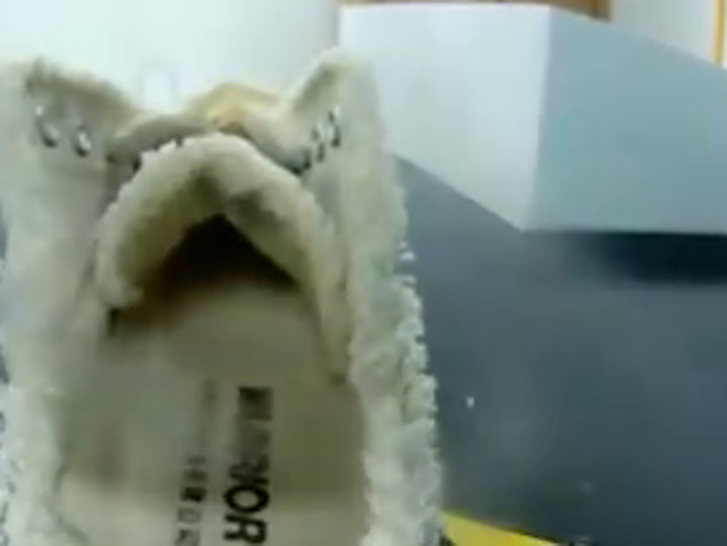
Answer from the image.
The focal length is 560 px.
**Which has the larger depth value, the point at (438, 318) or the printed insole located at (214, 518)?**
The point at (438, 318).

**Which has the larger depth value, the point at (414, 233) or the point at (270, 422)?**
The point at (414, 233).

**Which has the larger depth value, the point at (584, 331) or the point at (390, 19)?**
The point at (390, 19).

**Which has the larger depth value, the point at (584, 288) or the point at (462, 374)?**
The point at (584, 288).

**The point at (414, 233) and the printed insole located at (214, 518): distance?**
24.9 centimetres.

